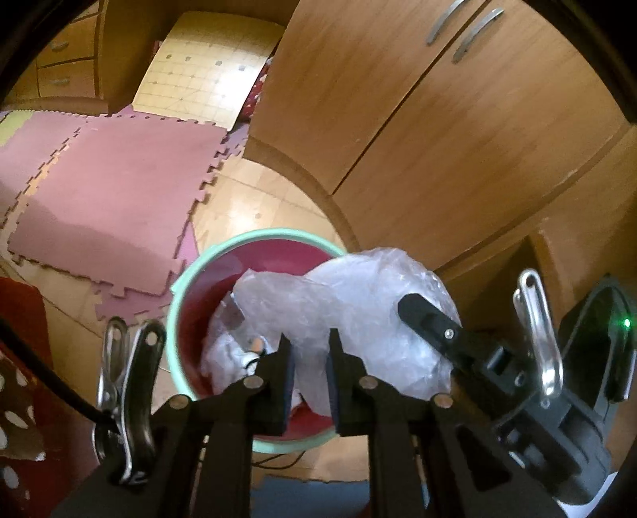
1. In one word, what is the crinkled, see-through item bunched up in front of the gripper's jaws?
Bag
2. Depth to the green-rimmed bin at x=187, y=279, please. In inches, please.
Around 8.8 inches.
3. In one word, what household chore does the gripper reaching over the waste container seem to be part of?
Tidying
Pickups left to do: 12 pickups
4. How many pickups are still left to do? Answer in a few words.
12 pickups
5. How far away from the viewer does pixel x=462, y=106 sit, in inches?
It's 9.6 inches away.
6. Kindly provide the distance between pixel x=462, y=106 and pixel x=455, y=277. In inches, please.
Close to 10.3 inches.
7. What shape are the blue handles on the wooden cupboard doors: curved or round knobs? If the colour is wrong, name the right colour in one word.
Silver
